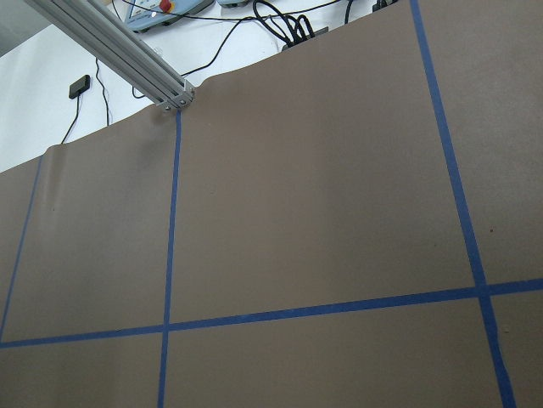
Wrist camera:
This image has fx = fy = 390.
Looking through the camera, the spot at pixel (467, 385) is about 0.355 meters away.
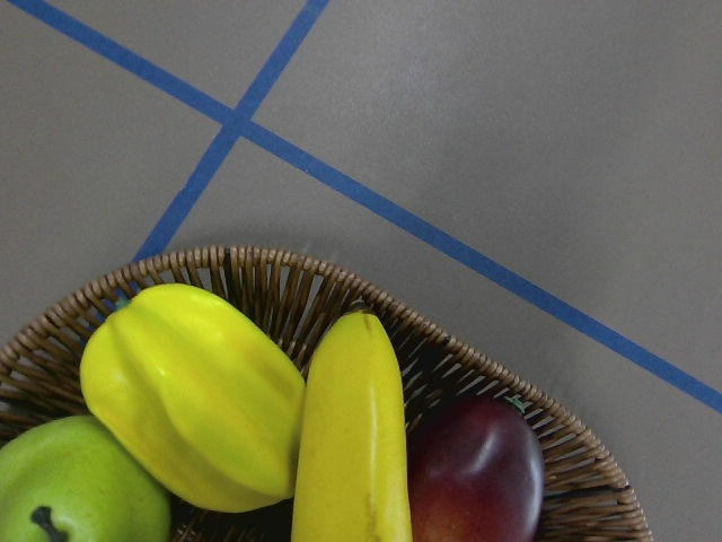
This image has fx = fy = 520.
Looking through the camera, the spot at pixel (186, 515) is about 0.229 meters away.
